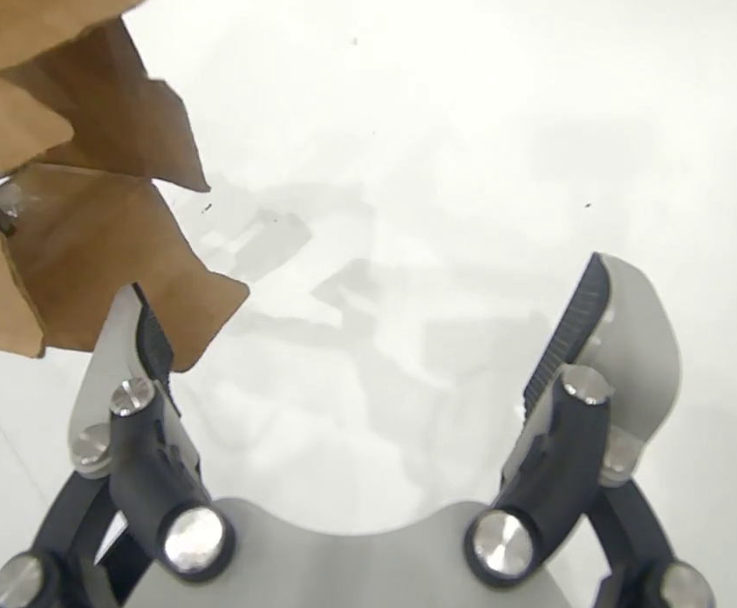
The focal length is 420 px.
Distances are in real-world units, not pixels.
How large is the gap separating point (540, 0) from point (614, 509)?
0.378 m

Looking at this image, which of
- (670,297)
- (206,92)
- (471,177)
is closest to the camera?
(670,297)

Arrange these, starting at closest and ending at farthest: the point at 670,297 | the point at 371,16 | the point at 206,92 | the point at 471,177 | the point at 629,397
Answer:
the point at 629,397 < the point at 670,297 < the point at 471,177 < the point at 371,16 < the point at 206,92

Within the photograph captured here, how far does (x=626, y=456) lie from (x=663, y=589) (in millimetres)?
22

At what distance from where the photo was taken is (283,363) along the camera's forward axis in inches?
12.50

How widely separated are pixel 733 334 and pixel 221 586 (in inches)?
11.43

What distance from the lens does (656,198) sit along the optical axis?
0.265 meters

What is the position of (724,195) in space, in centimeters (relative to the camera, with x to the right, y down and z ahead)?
(21.8, -6.6, 25.4)

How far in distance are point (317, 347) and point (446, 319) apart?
95mm

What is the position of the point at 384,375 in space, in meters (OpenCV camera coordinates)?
(0.014, 0.047, 0.294)

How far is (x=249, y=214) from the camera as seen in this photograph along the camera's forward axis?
357 millimetres

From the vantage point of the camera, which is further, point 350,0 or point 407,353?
point 350,0

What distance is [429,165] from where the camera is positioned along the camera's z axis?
0.316m

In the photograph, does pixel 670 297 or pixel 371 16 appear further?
pixel 371 16

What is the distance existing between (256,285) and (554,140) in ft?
0.811

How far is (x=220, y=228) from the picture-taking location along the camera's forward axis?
1.191 ft

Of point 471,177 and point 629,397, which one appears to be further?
point 471,177

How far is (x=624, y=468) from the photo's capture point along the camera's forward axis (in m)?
0.085

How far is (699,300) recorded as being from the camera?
249mm

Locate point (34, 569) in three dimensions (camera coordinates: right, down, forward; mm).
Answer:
(-56, 45, 68)

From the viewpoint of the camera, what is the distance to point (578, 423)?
0.255ft

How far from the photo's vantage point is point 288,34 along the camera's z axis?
39.2 centimetres

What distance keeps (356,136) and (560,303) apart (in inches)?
7.97
